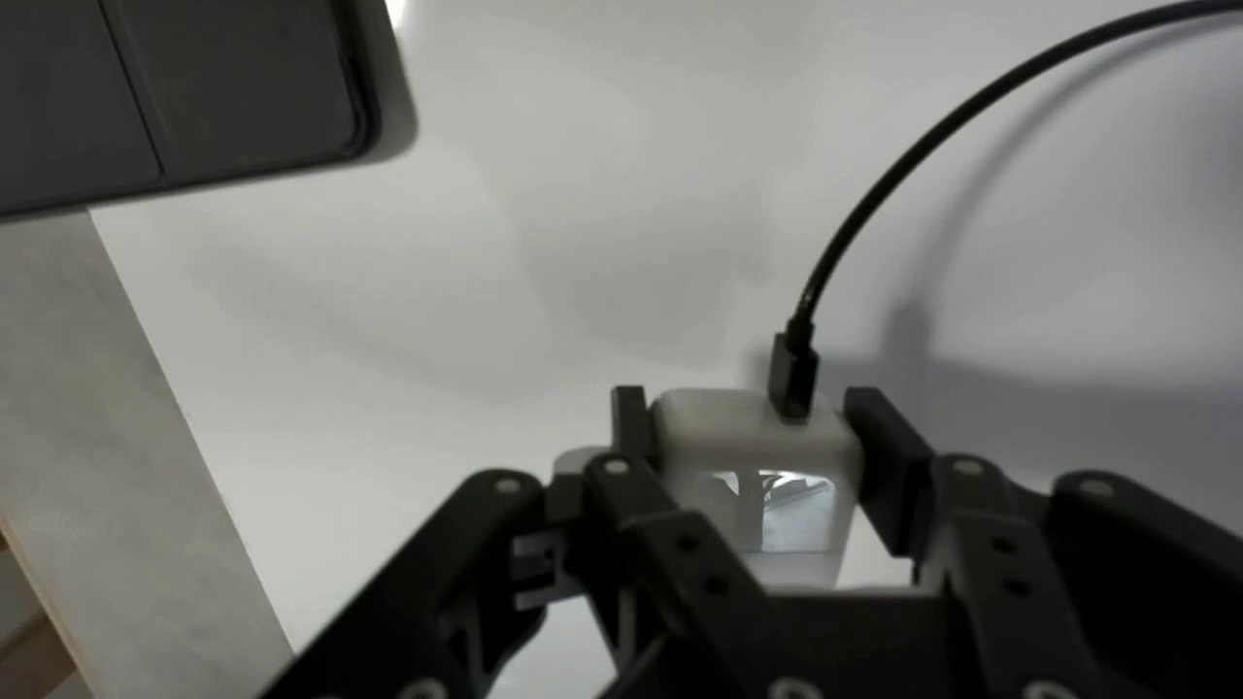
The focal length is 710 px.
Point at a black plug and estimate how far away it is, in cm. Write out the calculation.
Position in the image: (796, 360)
Edge pixels: (787, 418), (799, 321)
Span in the image = sqrt((799 - 787)**2 + (418 - 321)**2) = 98 px
Real span ~ 2.2 cm
Depth = focal length * real span / span in the image = 710 * 2.2 / 98 = 15.9 cm
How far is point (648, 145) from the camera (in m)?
0.197
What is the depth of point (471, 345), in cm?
23.1
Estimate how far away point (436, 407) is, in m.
0.242
